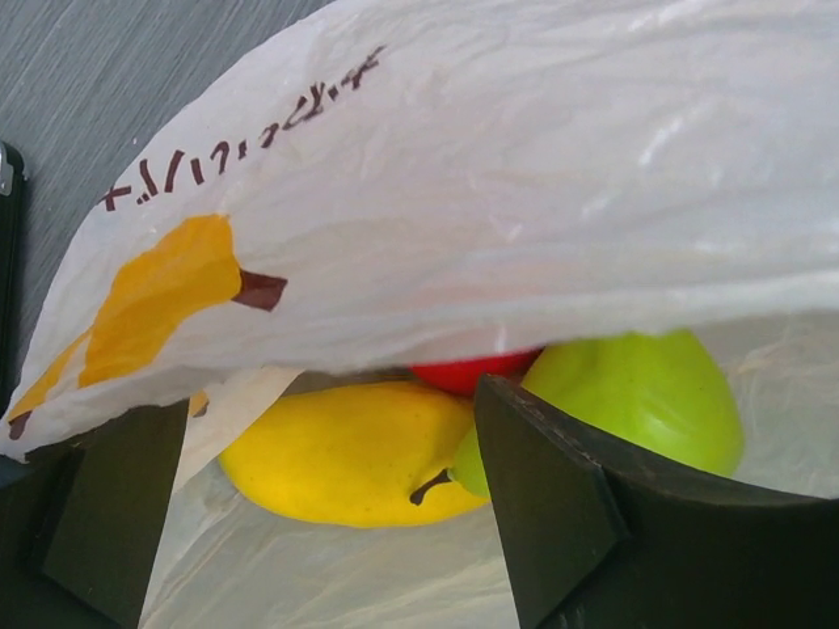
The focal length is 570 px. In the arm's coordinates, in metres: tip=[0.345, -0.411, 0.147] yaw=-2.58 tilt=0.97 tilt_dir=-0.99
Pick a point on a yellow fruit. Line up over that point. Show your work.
Yellow fruit: pixel (345, 446)
Going straight down, the gripper lands at: (336, 381)
Offset right in the picture ≈ 0.005 m
Offset up in the picture ≈ -0.024 m
Picture right, in the arm's axes = (cos(yaw), sin(yaw)) = (cos(-2.58), sin(-2.58)) = (-0.846, -0.533)
Picture up, in the arm's axes = (-sin(yaw), cos(yaw)) = (0.533, -0.846)
Move = offset right × picture right + offset up × picture up = 0.005 × (-0.846, -0.533) + (-0.024) × (0.533, -0.846) = (-0.017, 0.018) m
Target = tip + move = (0.345, -0.411) + (-0.017, 0.018) = (0.328, -0.393) m
Length of the move = √((-0.017)² + 0.018²) = 0.025 m
Already lined up (within 0.02 m)? 0.025 ≥ 0.02, so no
